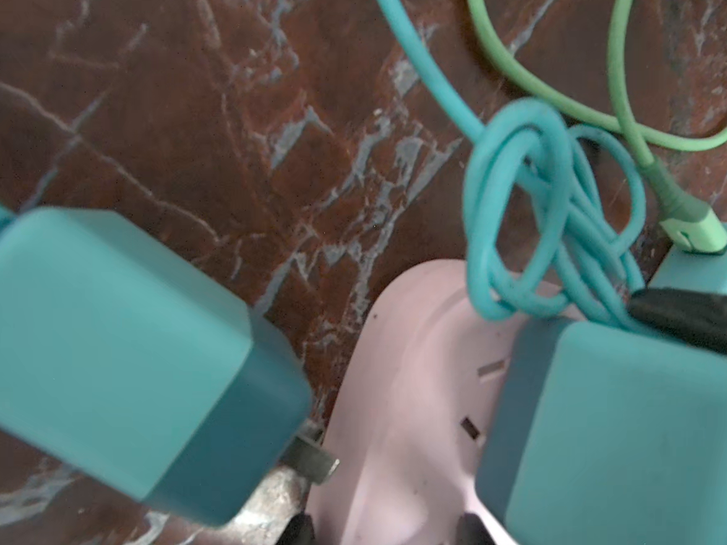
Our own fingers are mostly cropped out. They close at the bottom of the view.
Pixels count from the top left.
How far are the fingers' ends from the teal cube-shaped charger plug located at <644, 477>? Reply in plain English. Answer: The Euclidean distance from the gripper fingertips to the teal cube-shaped charger plug located at <644, 477> is 2.3 in.
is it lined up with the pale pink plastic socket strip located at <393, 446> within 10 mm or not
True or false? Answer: false
